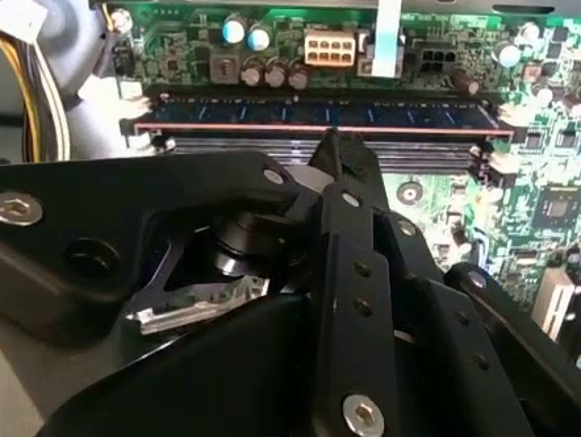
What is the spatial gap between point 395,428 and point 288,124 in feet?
0.438

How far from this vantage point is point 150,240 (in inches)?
3.41

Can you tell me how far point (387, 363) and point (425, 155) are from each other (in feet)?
0.521

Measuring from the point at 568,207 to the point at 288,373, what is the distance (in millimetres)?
210

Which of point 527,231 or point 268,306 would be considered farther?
point 527,231

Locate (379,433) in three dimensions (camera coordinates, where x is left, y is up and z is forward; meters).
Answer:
(-0.011, -0.026, 0.063)

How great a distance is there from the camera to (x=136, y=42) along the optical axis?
20.2 centimetres

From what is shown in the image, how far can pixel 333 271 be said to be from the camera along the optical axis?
3.44 inches

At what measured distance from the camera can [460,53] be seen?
0.653 ft

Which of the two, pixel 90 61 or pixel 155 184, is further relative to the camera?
pixel 90 61

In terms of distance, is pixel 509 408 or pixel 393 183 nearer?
pixel 509 408

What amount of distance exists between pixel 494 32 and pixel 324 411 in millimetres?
180

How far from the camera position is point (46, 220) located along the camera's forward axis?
7.3cm

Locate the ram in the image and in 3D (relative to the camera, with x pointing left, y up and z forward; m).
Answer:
(317, 117), at (-0.010, 0.037, 0.187)

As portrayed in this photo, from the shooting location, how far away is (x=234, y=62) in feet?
0.648

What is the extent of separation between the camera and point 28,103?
0.218 m

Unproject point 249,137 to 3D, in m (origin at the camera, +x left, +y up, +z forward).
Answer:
(0.017, 0.033, 0.212)

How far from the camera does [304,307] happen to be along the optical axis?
0.287 ft
